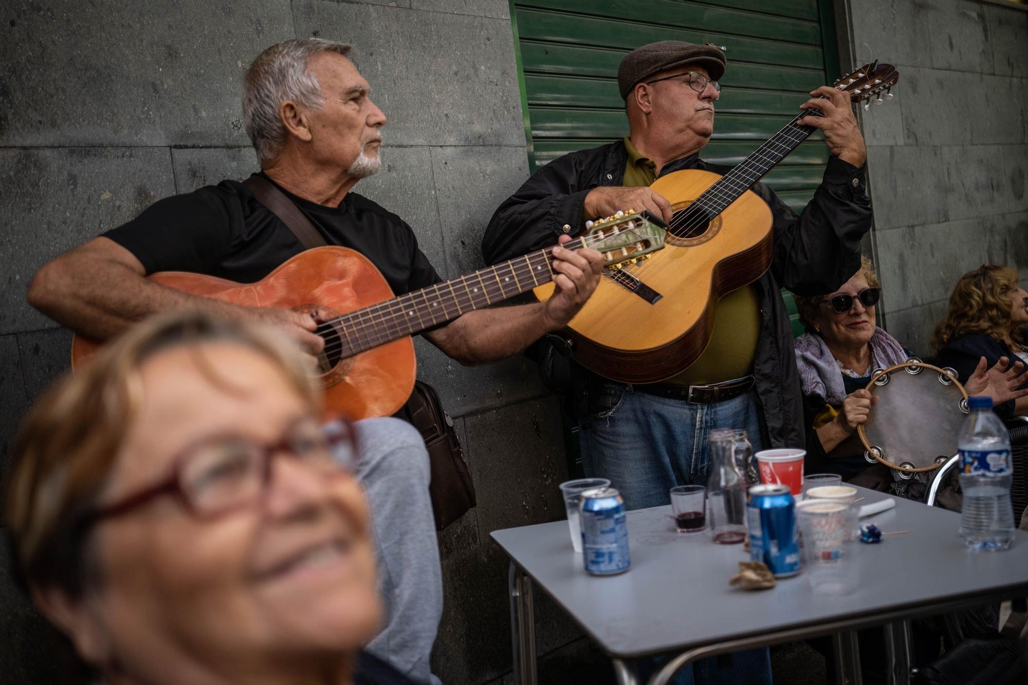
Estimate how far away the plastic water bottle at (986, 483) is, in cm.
183.8
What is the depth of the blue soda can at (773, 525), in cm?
171.7
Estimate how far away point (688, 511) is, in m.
2.14
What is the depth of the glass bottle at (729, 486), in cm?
205.3
